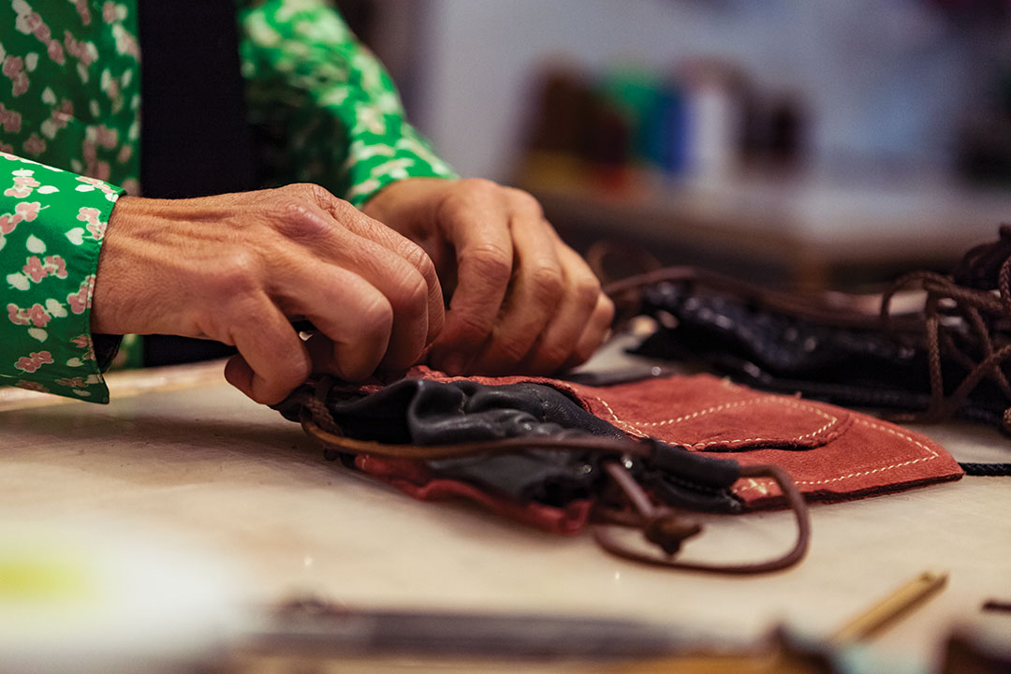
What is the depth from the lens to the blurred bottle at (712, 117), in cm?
283.8
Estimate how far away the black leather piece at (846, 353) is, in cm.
75.2
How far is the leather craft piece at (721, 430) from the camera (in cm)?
54.2
